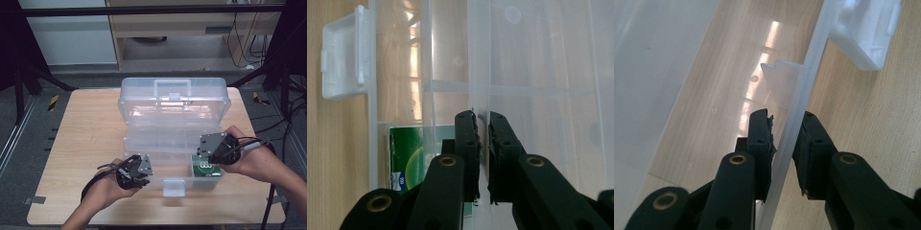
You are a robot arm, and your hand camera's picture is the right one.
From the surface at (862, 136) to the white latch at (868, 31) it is 8.6 cm.
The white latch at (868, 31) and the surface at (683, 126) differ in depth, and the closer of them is the white latch at (868, 31).
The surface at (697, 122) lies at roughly 18.7 cm from the camera.
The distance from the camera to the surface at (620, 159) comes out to 18.8 cm.
